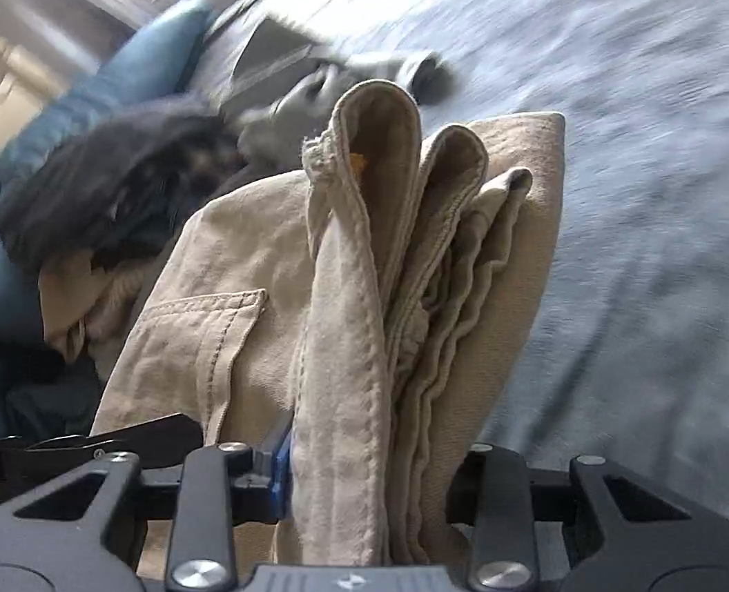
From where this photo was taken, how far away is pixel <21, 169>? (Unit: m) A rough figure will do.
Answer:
About 0.98 meters.
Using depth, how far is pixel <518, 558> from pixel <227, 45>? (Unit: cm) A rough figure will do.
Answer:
I get 136 centimeters.
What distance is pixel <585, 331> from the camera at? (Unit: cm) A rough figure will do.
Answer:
Pixel <585, 331> sits about 39 centimeters away.
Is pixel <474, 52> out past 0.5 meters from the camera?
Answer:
Yes.
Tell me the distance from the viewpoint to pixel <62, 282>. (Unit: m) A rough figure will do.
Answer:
0.73 meters or so.
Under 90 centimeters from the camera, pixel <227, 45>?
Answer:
No.
